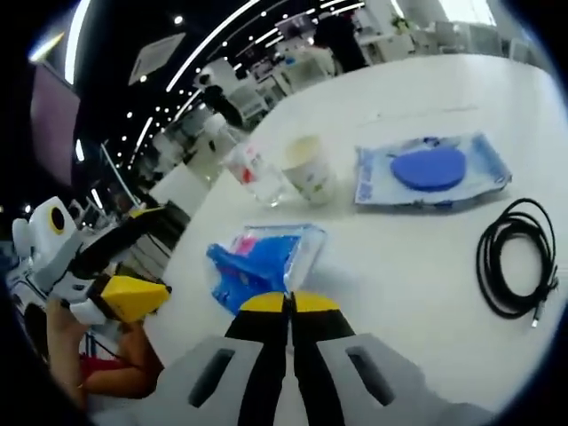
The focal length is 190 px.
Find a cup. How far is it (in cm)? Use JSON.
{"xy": [306, 169], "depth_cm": 21.1}
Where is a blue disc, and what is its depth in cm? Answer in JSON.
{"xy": [437, 169], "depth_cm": 17.1}
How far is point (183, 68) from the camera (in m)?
3.179
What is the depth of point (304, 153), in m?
0.218
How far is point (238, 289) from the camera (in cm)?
17.0
